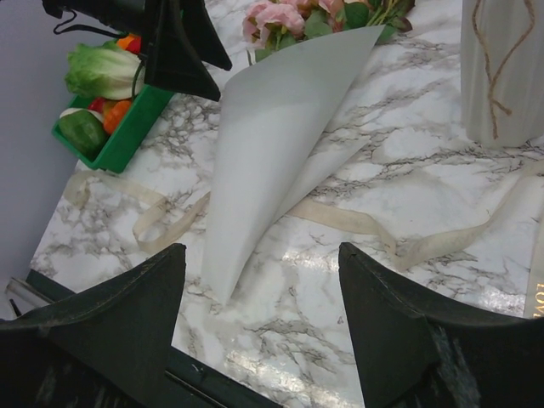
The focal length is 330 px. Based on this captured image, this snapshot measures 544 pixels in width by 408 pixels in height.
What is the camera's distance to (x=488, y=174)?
1.155ft

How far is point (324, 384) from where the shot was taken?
1.170 ft

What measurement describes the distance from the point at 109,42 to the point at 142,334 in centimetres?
76.0

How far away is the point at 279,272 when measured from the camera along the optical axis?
429 millimetres

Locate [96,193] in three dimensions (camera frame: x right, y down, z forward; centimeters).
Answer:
(-36.8, -2.6, 68.7)

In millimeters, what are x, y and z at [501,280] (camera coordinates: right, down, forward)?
(216, 72, 315)

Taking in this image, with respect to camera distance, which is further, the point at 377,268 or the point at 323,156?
the point at 323,156

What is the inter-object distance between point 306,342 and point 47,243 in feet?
2.052

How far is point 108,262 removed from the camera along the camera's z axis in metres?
0.593

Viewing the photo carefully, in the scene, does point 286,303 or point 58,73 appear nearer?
point 286,303

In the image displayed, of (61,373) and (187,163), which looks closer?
(61,373)

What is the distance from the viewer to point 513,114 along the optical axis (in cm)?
28.7

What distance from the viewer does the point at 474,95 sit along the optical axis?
301 millimetres

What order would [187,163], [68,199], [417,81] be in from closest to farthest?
[417,81] < [187,163] < [68,199]

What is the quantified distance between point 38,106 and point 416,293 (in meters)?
0.870

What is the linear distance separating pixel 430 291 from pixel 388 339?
18 millimetres

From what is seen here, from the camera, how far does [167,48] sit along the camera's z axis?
0.353 metres

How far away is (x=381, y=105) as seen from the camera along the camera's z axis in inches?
17.44

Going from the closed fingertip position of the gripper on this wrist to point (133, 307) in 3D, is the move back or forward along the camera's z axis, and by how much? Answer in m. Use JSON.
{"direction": "back", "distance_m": 0.056}

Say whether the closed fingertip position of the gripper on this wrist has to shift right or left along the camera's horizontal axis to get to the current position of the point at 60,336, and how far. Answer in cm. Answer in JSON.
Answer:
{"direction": "left", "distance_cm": 3.4}

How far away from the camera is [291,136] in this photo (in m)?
0.427

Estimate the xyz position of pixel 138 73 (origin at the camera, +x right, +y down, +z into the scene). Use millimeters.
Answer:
(-257, -251, 628)

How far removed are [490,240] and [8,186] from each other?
0.857m

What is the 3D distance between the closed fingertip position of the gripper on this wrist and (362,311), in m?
0.056

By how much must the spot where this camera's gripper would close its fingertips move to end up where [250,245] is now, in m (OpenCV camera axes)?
(-0.024, 0.030, 0.273)

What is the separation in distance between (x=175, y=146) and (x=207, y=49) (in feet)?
0.708

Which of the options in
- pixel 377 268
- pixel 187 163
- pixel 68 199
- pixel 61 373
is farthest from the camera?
pixel 68 199
